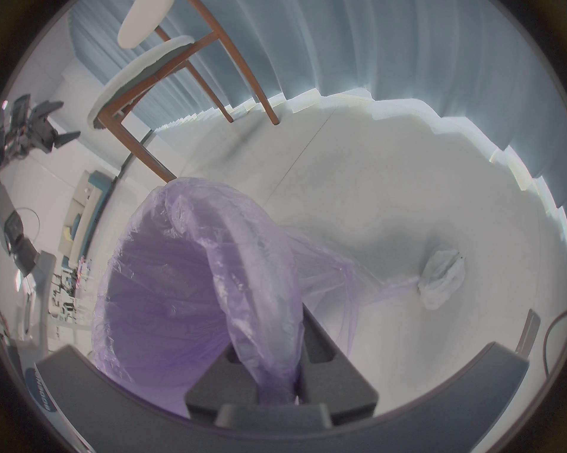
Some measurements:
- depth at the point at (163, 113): 128.0 cm
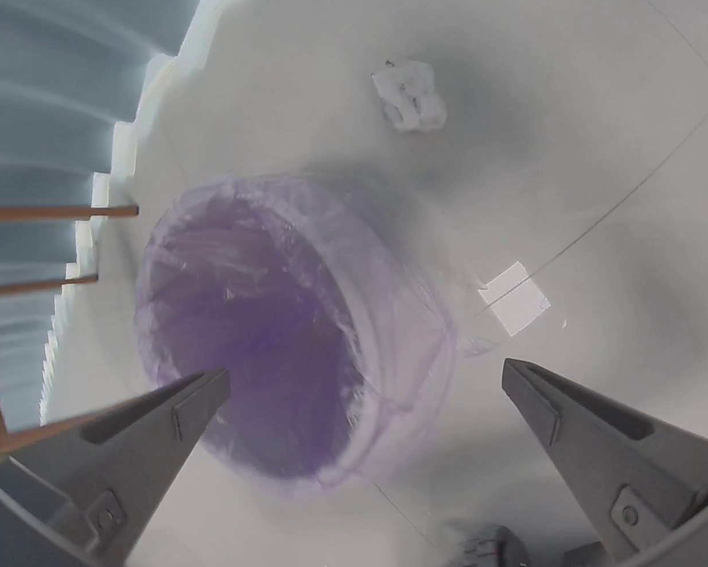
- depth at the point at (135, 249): 62.9 cm
